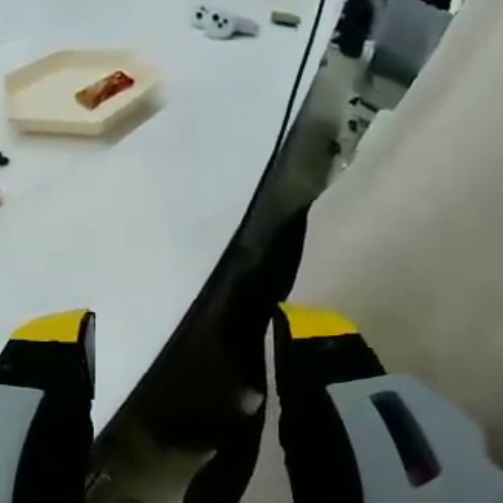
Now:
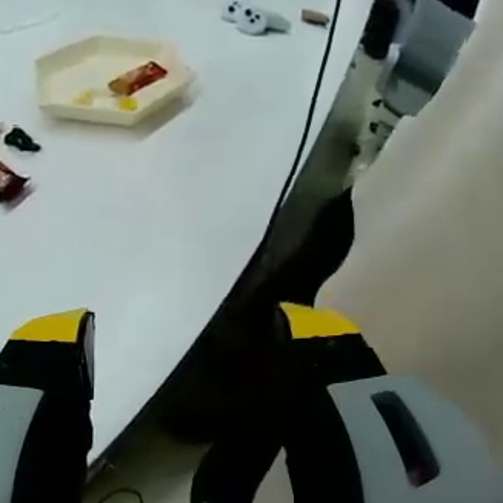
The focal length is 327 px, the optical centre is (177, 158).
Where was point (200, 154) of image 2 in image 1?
[167, 159]
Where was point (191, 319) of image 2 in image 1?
[160, 323]
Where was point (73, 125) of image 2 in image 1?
[40, 137]
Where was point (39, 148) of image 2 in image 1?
[8, 161]
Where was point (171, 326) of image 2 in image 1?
[141, 331]
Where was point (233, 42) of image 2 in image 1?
[200, 47]
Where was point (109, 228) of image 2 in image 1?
[77, 236]
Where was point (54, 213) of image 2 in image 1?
[23, 224]
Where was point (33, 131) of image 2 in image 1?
[2, 145]
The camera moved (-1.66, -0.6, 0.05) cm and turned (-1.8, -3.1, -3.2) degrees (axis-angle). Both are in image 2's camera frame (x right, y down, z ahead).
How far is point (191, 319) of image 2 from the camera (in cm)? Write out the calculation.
In image 1: (160, 323)
Lens distortion: too large to triangulate
Depth by eye ≈ 21.4 cm
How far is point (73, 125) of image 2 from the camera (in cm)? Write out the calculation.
In image 1: (40, 137)
Lens distortion: too large to triangulate
Depth by eye ≈ 37.3 cm
